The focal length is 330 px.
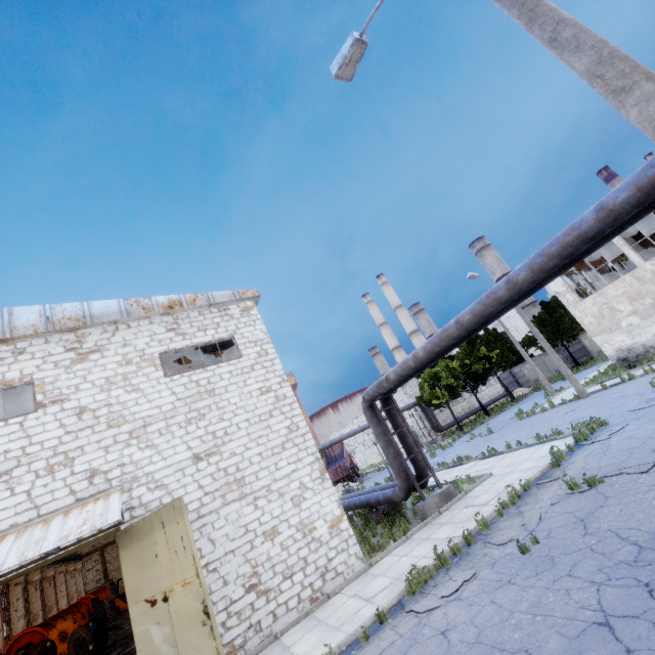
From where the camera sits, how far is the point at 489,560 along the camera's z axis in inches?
291

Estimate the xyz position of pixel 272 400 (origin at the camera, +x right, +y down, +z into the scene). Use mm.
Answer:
(-2126, 2842, 12719)

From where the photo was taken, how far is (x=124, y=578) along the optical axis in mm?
8672

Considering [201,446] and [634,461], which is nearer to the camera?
[634,461]

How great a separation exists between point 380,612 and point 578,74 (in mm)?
9824

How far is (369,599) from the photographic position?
8359 millimetres

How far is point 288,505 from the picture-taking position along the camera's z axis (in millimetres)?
11039

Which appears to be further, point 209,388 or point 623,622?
point 209,388

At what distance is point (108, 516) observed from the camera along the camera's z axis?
826cm

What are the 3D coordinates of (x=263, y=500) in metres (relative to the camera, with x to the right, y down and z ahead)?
(-2.12, 5.74, 10.84)

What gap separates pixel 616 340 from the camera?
22.1 metres

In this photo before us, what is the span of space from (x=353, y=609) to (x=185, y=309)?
37.0 feet

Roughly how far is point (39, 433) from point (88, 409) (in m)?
1.28

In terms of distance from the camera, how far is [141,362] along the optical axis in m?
11.7

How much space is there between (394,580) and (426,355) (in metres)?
6.32

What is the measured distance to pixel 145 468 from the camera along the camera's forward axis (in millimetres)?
10156

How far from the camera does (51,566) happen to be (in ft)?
118

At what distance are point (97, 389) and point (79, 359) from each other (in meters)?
1.27

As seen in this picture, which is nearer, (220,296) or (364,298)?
(220,296)

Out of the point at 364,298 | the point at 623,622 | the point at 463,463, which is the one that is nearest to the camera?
the point at 623,622

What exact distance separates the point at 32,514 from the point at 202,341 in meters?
6.77

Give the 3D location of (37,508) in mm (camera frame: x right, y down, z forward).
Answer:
(-7828, 4874, 8836)

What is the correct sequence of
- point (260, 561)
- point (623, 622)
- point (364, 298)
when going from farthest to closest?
point (364, 298) > point (260, 561) > point (623, 622)
